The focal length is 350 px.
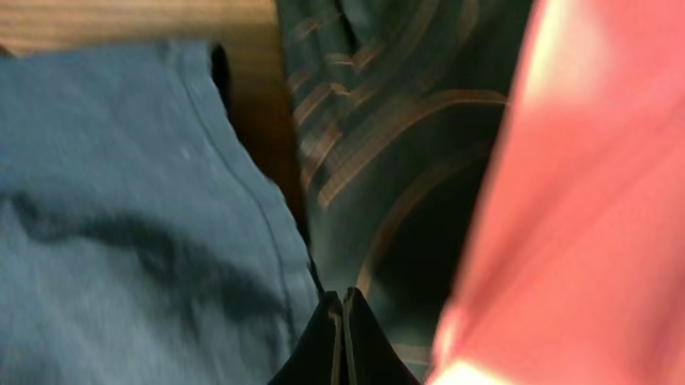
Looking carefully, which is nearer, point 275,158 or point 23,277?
point 275,158

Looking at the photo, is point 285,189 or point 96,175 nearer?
point 285,189

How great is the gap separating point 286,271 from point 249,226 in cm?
2.4

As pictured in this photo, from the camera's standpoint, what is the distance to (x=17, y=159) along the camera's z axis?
172 millimetres

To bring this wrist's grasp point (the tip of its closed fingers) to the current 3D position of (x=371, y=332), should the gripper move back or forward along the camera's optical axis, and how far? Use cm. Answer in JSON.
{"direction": "back", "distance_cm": 2.6}

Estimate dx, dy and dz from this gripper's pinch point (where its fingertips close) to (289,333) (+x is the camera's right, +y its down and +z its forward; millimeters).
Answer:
(-19, 20, 40)

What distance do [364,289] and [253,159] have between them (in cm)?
6.8

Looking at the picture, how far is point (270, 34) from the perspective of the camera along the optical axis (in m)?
0.138

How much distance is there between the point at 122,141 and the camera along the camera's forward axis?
6.18 inches

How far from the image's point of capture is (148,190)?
0.506 feet

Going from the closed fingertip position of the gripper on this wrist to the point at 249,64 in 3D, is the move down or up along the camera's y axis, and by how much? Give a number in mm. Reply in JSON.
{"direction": "up", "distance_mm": 86}

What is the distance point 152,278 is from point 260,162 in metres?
0.073

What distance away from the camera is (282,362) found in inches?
5.31

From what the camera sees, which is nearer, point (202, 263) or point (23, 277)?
point (202, 263)

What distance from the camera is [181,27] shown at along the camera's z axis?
5.80 inches

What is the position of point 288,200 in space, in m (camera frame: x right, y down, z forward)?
(-0.020, 0.004, 0.139)

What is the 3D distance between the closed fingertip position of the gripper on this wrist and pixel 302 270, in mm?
43

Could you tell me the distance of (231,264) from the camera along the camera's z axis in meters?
0.143

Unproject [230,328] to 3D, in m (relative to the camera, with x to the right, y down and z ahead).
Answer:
(-0.044, 0.056, 0.141)

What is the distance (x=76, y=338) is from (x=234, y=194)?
4.16 inches

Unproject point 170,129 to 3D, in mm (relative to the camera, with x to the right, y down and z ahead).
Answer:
(-73, -27, 150)

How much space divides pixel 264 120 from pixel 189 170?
0.131 ft

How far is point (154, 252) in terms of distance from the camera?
0.154 m

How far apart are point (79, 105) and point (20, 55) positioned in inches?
1.86

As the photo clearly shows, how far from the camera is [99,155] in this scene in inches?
6.33
